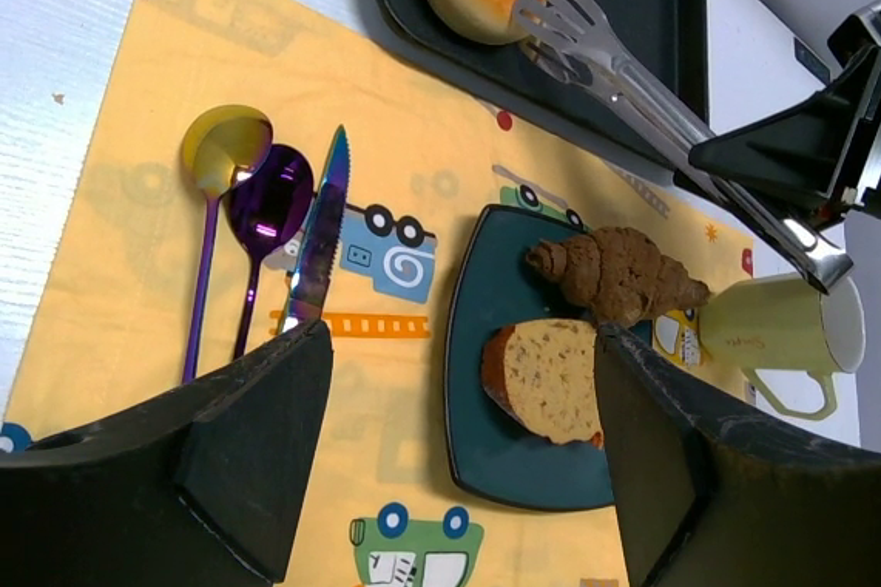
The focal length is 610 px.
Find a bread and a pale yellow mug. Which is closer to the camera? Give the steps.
Bread: pixel (536, 369), depth ≈ 36.5 cm
Pale yellow mug: pixel (773, 322), depth ≈ 47.4 cm
Compare the depths: 36.5 < 47.4
Closer to the camera: bread
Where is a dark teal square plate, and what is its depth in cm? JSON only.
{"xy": [502, 462], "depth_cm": 35.5}
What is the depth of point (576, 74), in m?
0.400
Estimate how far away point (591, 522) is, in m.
0.421
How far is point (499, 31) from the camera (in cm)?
38.8
